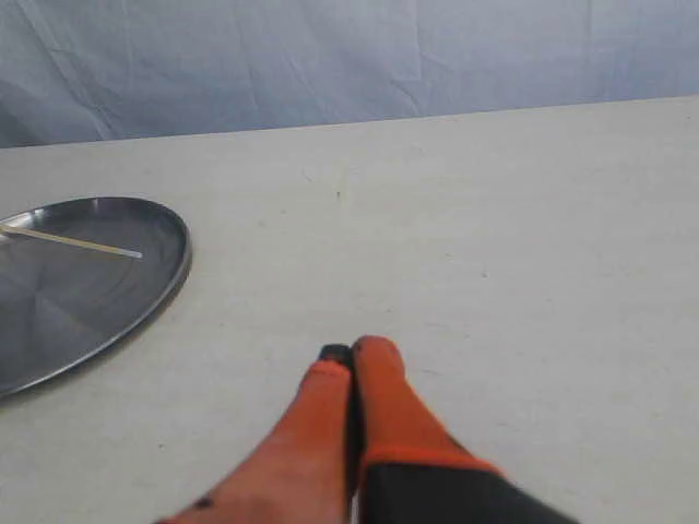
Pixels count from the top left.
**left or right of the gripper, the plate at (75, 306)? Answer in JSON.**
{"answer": "left"}

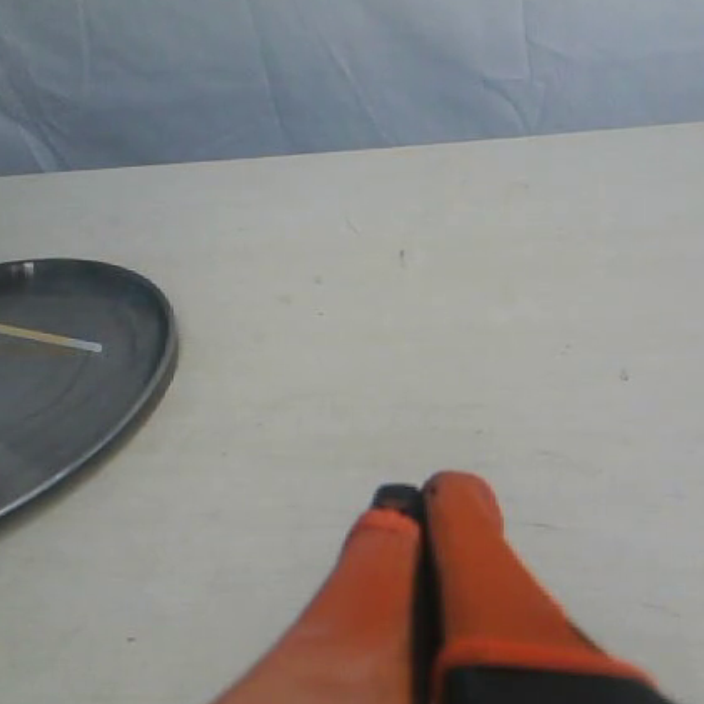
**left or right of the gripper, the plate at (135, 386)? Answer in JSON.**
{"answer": "left"}

